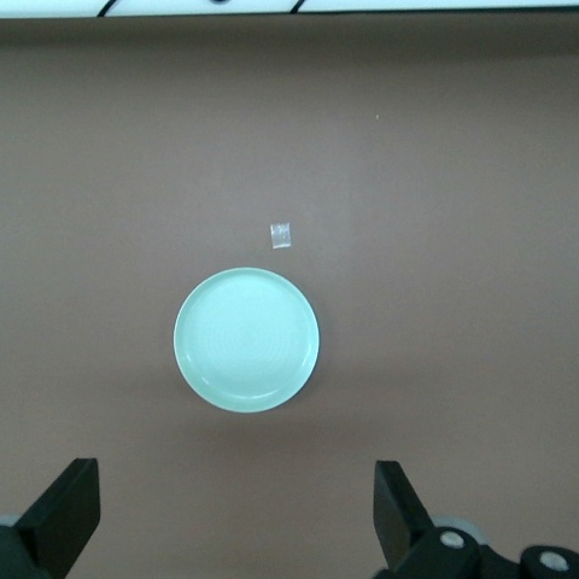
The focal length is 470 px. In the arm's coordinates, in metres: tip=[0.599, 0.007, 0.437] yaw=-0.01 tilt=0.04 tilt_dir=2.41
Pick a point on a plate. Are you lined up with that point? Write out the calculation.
Plate: at (246, 337)
Spot straight below the gripper: (272, 322)
Gap right in the image ≈ -0.034 m
Gap up in the image ≈ -0.018 m
Image right, in the arm's axes = (cos(yaw), sin(yaw)) = (cos(-0.01), sin(-0.01)) = (1.000, -0.010)
Image up, in the arm's axes = (-sin(yaw), cos(yaw)) = (0.010, 1.000)
Move = gap right × image right + gap up × image up = -0.034 × (1.000, -0.010) + (-0.018) × (0.010, 1.000) = (-0.034, -0.018) m
New position = tip + move = (0.599, 0.007) + (-0.034, -0.018) = (0.565, -0.011) m
Length of the move = √((-0.034)² + (-0.018)²) = 0.038 m
Lined up (within 0.02 m)? 0.038 ≥ 0.02, so no
